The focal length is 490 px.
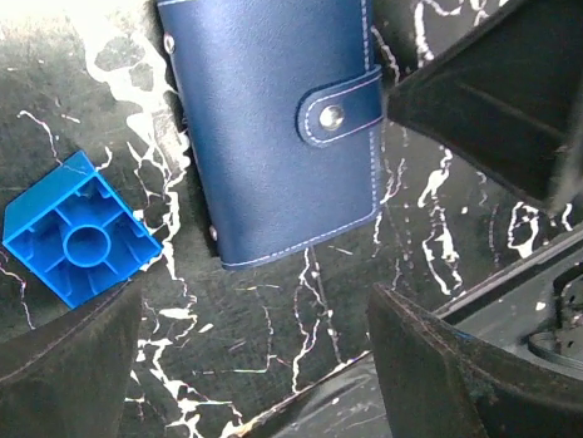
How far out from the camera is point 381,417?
29.8cm

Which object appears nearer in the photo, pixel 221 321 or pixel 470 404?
pixel 470 404

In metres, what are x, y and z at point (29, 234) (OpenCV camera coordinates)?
(-0.077, 0.004, 0.139)

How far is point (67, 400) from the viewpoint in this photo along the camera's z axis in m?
0.087

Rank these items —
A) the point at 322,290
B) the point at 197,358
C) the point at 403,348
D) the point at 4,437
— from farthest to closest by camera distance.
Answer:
the point at 322,290
the point at 197,358
the point at 403,348
the point at 4,437

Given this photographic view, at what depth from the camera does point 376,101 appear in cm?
20.1

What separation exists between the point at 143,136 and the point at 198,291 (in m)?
0.070

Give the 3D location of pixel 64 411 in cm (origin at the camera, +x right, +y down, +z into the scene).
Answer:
(-4.2, 3.5, 8.6)

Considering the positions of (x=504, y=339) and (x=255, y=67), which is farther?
(x=504, y=339)

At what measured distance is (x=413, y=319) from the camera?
0.111 meters

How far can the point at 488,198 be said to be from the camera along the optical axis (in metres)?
0.278

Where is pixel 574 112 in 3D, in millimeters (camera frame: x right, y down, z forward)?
(74, -28, 133)

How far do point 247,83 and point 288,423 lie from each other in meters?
0.181

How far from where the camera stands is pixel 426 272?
0.273 meters

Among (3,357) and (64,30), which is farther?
(64,30)

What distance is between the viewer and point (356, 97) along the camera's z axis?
0.634 ft

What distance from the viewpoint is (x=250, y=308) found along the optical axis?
0.224 metres

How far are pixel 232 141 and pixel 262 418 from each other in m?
0.148

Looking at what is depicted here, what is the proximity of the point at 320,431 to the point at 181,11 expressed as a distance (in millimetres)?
227

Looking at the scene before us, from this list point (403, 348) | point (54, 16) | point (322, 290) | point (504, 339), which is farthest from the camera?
point (504, 339)

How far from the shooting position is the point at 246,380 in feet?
0.772

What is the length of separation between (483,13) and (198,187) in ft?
0.517
